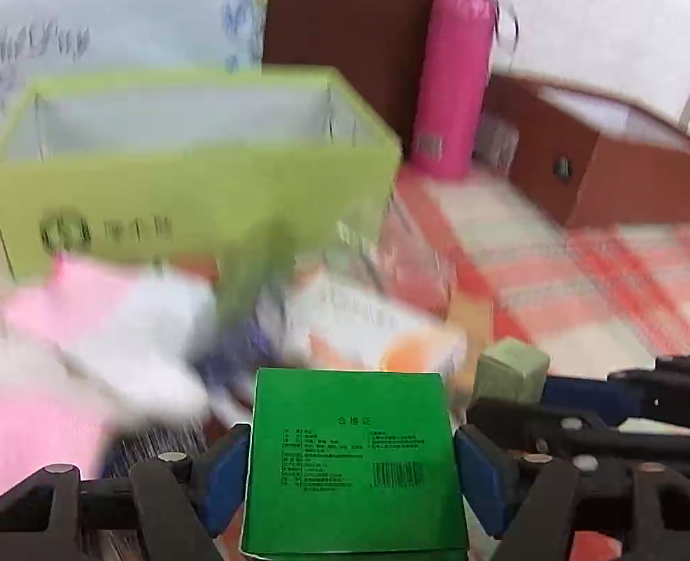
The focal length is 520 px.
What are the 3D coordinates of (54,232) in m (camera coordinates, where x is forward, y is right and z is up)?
(0.303, -0.190, 0.034)

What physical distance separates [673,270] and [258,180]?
1.432 ft

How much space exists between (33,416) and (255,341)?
0.102m

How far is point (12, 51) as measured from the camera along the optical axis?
13.70 inches

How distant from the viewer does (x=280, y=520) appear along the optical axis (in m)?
0.123

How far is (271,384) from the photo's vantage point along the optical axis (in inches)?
6.07

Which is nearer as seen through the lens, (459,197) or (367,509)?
(367,509)

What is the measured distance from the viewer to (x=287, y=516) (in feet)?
0.406

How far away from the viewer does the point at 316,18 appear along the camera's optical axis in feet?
1.432

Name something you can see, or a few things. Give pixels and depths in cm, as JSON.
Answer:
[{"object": "flat green box", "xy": [356, 465], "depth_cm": 13.5}]

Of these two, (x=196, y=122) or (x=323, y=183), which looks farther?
(x=196, y=122)

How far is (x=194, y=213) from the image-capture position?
331 millimetres

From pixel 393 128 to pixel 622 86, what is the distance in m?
0.379

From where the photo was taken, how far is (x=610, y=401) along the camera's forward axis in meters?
0.181

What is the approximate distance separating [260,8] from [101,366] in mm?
348

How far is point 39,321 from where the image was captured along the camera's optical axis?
227mm

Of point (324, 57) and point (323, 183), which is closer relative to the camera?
point (323, 183)

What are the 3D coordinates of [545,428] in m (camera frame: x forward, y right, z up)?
(0.160, 0.067, -0.049)
